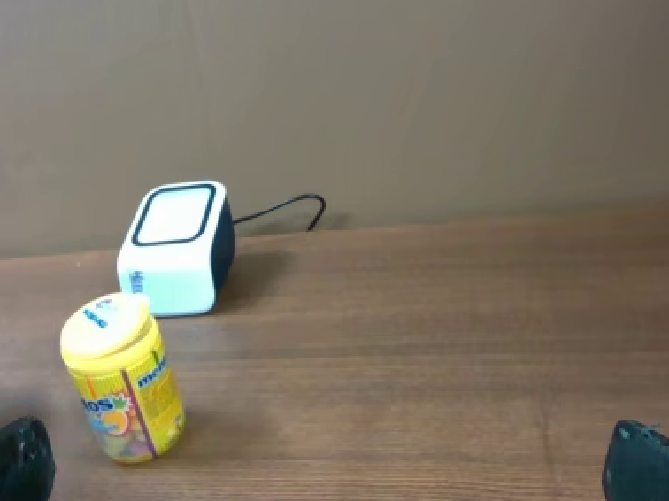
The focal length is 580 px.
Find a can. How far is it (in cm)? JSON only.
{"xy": [112, 346], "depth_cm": 32.6}
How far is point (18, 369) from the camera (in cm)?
48.3
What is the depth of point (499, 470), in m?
0.31
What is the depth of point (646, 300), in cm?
43.5
